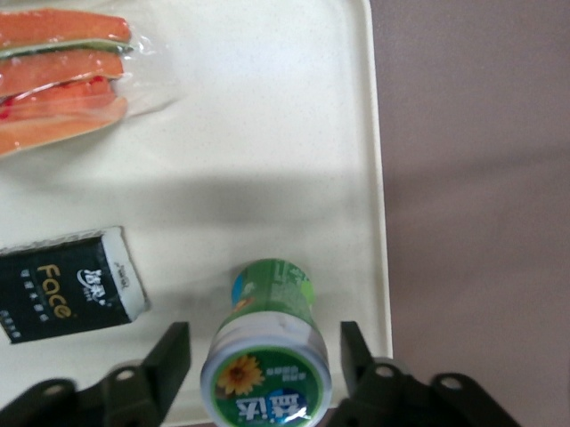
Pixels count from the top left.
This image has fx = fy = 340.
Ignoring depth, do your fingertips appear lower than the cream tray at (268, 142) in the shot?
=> Yes.
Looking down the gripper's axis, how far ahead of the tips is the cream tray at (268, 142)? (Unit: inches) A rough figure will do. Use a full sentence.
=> Measured along the approach axis, the fingertips are short of the cream tray at (268, 142) by 2 in.
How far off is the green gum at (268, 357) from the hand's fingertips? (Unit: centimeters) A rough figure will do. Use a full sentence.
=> The green gum at (268, 357) is located 2 cm from the end effector's fingertips.
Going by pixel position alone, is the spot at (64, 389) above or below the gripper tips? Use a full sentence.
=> The spot at (64, 389) appears below the gripper tips in the picture.
